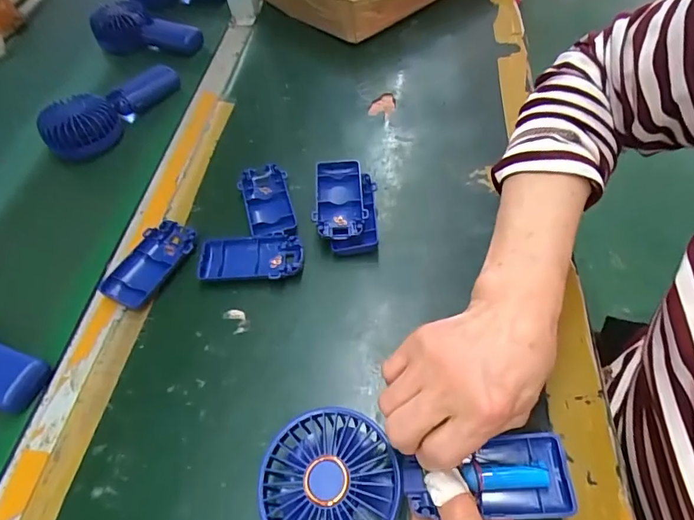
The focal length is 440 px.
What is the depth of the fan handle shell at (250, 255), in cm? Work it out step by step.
Opposite edges: (199, 260), (304, 257)
Actual span ≈ 9.7 cm
Span in the image = √((304 − 199)² + (260 − 257)²) = 105 px
Distance from the camera = focal length × actual span / span in the image = 440 × 9.7 / 105 = 40.6 cm
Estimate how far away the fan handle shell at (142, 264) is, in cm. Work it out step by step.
Opposite edges: (184, 225), (116, 302)
Actual span ≈ 9.6 cm
Span in the image = √((184 − 116)² + (302 − 225)²) = 103 px
Distance from the camera = focal length × actual span / span in the image = 440 × 9.6 / 103 = 41.0 cm
